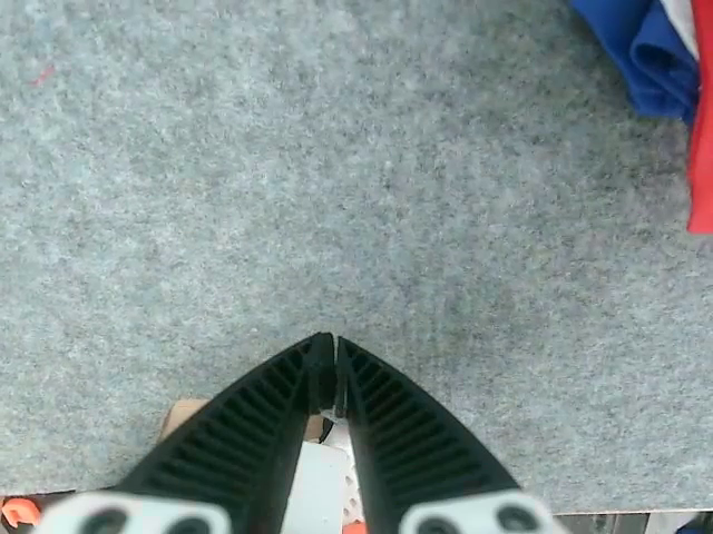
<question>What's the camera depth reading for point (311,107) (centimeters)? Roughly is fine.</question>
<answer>18 cm</answer>
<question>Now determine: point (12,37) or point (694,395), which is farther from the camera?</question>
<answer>Point (694,395)</answer>
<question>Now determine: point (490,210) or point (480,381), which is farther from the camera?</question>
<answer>Point (480,381)</answer>
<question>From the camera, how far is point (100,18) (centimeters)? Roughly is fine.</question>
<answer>17 cm</answer>
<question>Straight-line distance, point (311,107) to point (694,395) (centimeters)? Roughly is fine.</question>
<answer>21 cm</answer>
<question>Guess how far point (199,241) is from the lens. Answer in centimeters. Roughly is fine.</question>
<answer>21 cm</answer>
